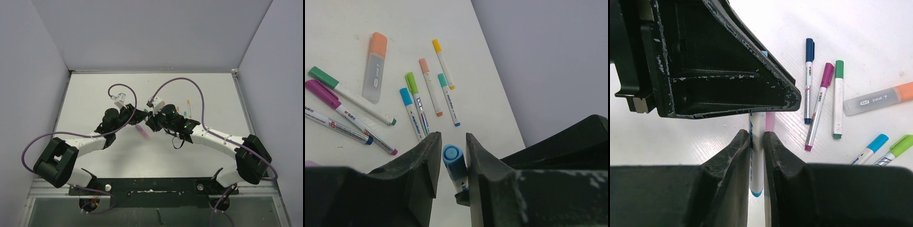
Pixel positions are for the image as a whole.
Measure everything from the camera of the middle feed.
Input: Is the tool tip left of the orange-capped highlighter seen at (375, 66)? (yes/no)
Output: No.
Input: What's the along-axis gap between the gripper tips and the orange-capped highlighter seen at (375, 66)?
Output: The approach-axis offset between the TCP and the orange-capped highlighter seen at (375, 66) is 147 mm.
